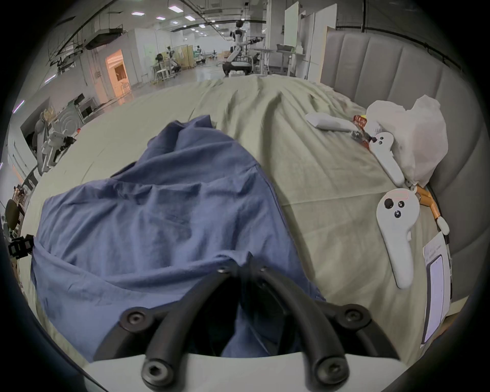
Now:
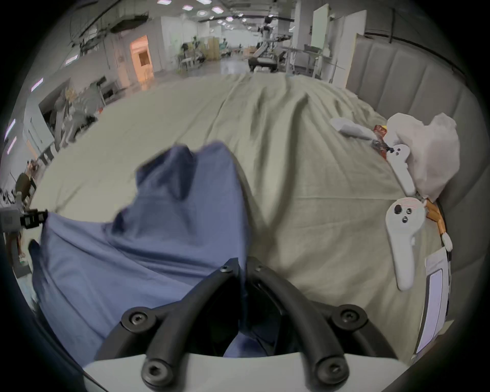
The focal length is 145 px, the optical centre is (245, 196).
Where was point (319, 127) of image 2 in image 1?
[294, 125]
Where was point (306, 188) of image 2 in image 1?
[283, 194]
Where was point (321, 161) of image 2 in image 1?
[299, 162]
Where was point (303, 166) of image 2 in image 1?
[278, 170]
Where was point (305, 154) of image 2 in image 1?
[281, 156]
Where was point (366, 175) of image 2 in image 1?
[350, 170]
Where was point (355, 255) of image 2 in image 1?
[346, 260]
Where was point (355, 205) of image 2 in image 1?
[341, 205]
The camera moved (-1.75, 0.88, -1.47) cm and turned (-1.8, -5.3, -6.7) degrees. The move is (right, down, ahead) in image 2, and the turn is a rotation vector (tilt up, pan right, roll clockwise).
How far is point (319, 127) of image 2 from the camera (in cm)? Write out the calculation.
Match in image 1: (294, 125)
Lens distortion: too large to triangulate
Depth ≈ 24.8 cm
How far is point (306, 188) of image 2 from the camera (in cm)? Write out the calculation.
Match in image 1: (283, 194)
Lens distortion: small
With the camera's turn undone = (283, 194) rotated by (1.8, 5.3, 6.7) degrees = (298, 195)
Disparity in x = 298 - 306 = -8 px, too small to triangulate
Depth ≈ 17.0 cm
